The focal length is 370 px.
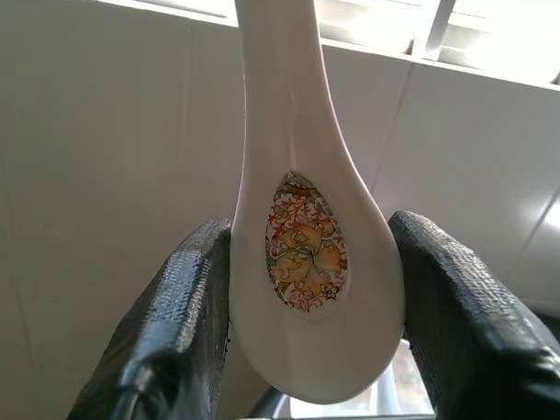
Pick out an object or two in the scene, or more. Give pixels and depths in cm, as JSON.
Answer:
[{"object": "spoon", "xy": [303, 254], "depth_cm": 9.2}]

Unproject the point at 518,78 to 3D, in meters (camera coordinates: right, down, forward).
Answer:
(0.222, -0.123, 0.341)

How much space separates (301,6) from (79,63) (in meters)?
0.307

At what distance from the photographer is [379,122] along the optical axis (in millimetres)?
349

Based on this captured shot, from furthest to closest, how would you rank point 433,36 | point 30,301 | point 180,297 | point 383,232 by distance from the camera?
point 30,301
point 433,36
point 383,232
point 180,297

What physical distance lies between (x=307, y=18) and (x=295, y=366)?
8.3 centimetres

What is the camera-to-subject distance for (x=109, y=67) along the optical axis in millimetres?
318

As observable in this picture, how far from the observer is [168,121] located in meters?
0.341

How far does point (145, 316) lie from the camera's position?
0.198ft

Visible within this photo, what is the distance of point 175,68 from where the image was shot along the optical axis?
0.319m

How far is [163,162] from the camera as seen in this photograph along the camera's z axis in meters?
0.359

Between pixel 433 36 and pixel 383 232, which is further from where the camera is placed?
pixel 433 36

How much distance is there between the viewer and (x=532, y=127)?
35.8 cm

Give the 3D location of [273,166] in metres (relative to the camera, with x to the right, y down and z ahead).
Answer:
(-0.002, -0.010, 0.088)

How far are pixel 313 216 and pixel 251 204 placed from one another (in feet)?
0.051

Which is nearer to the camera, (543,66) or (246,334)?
(246,334)

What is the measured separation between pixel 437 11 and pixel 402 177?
166mm

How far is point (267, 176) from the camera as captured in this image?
0.089 metres
